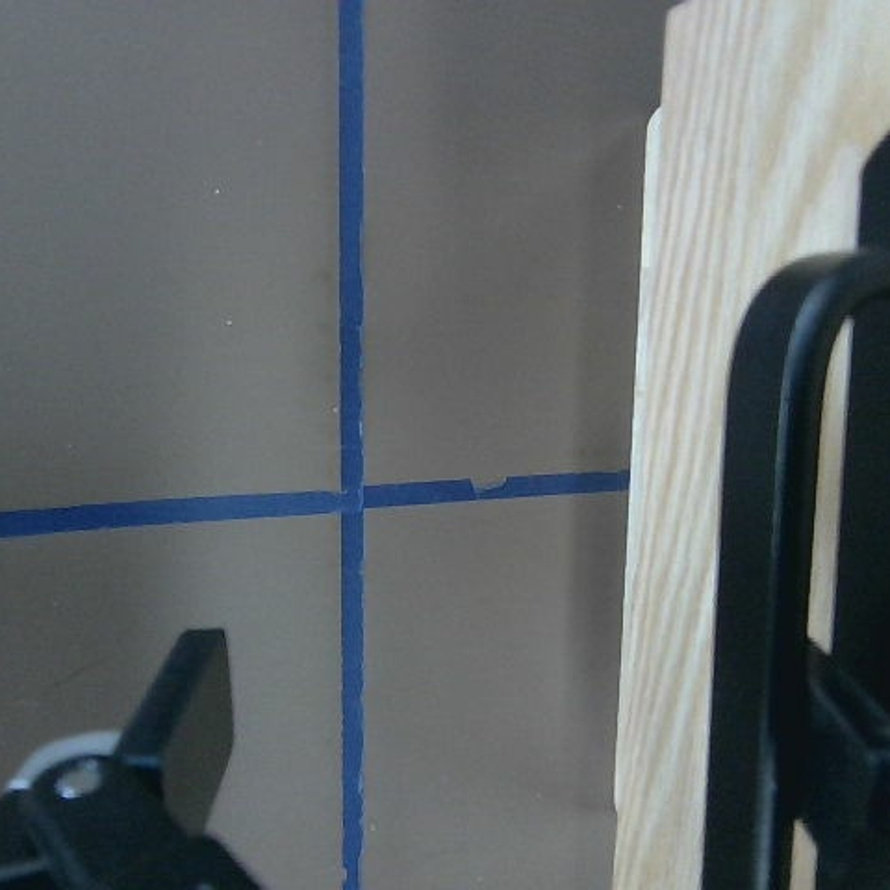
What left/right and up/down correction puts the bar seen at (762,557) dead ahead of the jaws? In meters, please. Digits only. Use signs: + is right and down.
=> [+0.036, -0.030]
